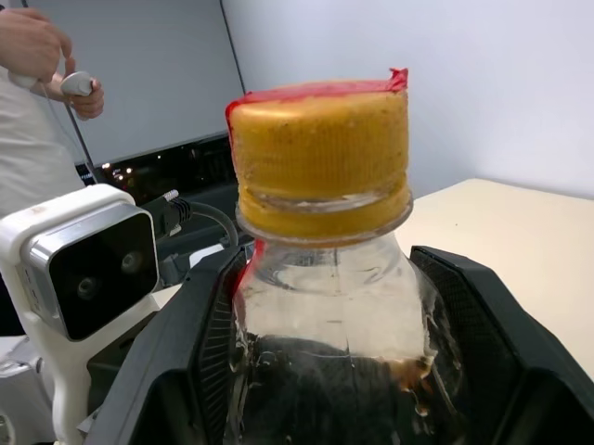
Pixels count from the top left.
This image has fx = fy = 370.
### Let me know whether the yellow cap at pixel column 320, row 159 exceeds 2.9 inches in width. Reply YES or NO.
NO.

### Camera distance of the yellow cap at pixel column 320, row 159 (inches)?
The depth is 2.3 inches.

